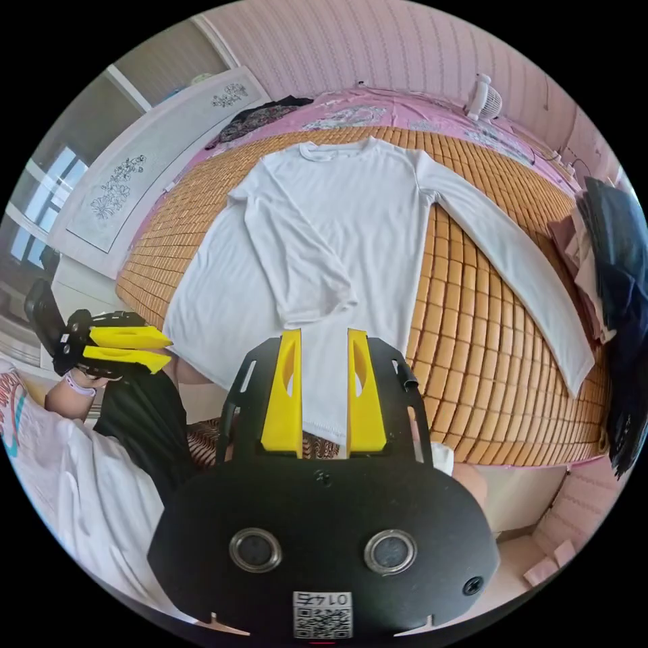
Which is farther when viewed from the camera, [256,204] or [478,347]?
[256,204]

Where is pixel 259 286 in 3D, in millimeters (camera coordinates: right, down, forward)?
(-104, -71, 282)

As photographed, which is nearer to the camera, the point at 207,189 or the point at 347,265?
the point at 347,265

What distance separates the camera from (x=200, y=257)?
0.345m

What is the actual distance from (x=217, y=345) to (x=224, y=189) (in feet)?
1.642

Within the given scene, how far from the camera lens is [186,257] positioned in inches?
15.02

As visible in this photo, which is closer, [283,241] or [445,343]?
[445,343]

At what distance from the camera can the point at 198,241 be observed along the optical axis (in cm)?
38.3

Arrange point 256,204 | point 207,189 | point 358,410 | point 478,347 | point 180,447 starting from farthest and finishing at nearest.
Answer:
1. point 207,189
2. point 256,204
3. point 180,447
4. point 478,347
5. point 358,410

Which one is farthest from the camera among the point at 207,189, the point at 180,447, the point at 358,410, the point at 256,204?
the point at 207,189

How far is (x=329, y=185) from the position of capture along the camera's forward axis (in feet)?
1.063

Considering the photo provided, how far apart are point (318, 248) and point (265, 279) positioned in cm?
9.5

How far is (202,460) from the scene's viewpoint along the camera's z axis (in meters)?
0.258

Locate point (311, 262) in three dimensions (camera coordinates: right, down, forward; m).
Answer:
(-0.021, -0.100, 0.265)

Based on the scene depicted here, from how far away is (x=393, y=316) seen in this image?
0.228 m

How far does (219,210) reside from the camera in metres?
0.403

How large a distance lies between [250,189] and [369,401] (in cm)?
52.9

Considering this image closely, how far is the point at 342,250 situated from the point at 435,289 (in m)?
0.140

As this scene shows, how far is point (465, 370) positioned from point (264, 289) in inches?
11.90

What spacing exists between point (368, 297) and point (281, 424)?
0.203 m

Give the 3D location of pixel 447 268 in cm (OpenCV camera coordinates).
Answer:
(17.3, -8.9, 22.9)

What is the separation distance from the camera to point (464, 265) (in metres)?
0.225

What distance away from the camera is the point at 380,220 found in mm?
266
